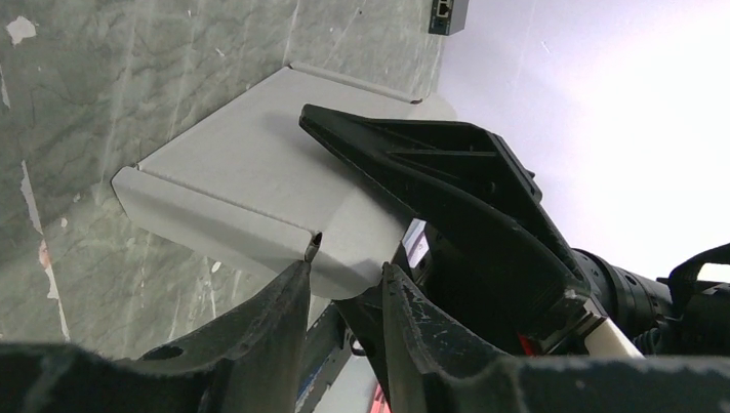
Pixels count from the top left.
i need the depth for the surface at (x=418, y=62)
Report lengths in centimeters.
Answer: 52.9
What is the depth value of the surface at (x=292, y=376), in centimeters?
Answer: 11.6
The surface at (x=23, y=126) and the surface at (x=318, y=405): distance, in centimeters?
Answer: 41.6
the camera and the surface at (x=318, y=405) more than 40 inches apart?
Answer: no
